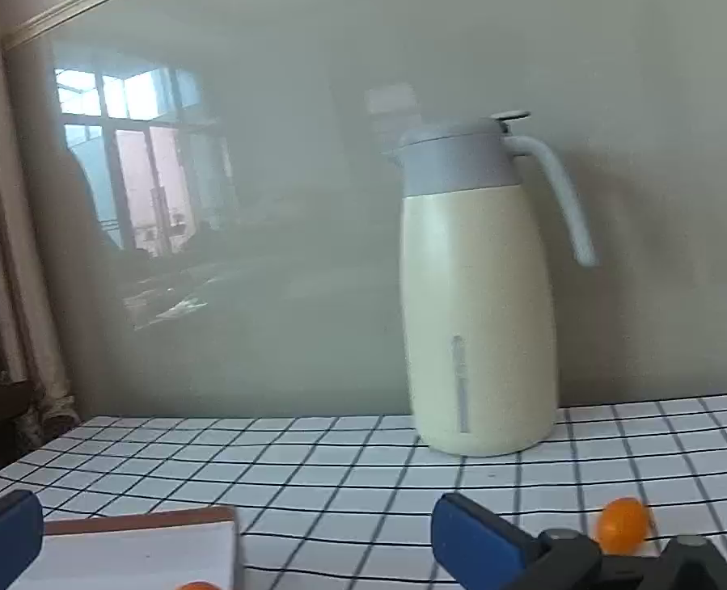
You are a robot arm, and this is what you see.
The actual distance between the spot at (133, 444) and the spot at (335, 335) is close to 0.253 meters.
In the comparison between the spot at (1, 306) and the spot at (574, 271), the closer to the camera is the spot at (574, 271).
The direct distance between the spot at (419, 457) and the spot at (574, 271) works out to 0.242 meters.
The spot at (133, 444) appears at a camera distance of 0.608 meters.
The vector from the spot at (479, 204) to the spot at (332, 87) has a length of 0.241 meters.
